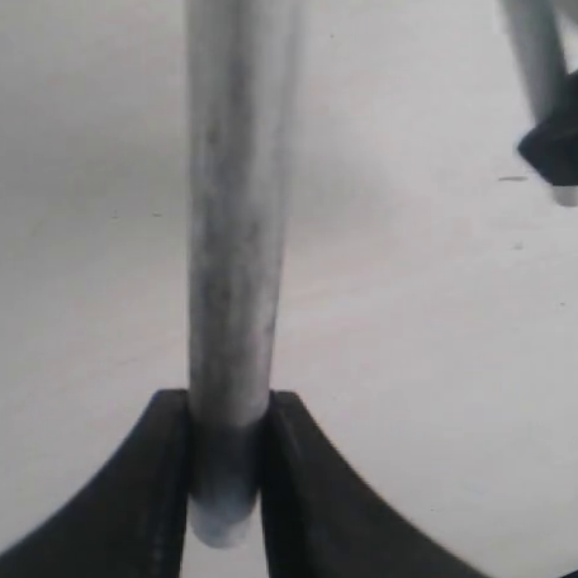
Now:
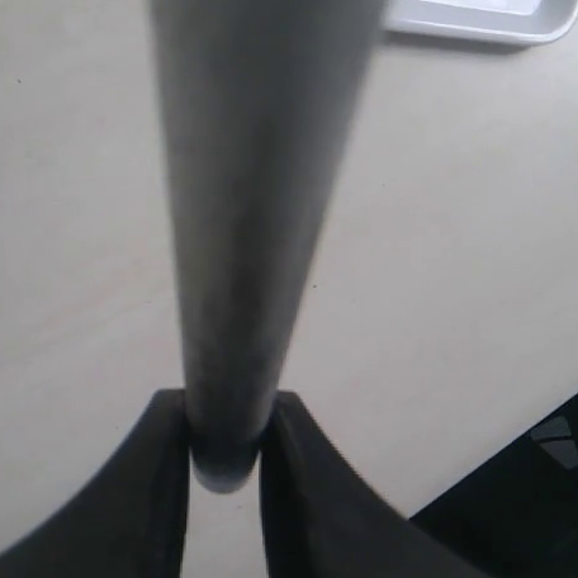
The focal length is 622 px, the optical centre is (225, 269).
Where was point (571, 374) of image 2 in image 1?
out of view
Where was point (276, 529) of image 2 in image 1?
on the gripper
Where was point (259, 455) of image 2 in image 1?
on the gripper
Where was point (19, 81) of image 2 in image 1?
[334, 32]
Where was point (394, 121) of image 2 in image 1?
out of view
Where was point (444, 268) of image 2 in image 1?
out of view
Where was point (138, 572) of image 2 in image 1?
on the gripper
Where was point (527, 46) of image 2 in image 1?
out of view
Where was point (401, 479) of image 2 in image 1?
out of view
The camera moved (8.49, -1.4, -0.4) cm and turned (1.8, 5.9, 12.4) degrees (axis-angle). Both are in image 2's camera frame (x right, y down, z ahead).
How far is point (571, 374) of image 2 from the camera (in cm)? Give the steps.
Same point in image 1: out of view, so can't triangulate
Depth ≈ 38.1 cm
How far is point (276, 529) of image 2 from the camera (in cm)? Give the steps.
Same point in image 1: it moves with the camera, so can't triangulate
Depth ≈ 9.5 cm
